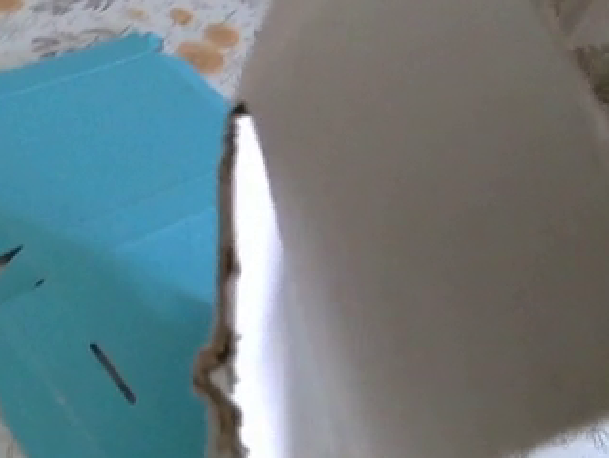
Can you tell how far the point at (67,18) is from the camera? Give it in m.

0.579 m

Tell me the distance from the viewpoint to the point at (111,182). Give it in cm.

45.6 cm

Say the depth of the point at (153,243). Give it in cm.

43.1 cm

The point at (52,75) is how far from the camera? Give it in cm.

51.2 cm

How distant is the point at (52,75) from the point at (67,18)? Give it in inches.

3.5 in

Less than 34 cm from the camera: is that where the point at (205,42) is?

no

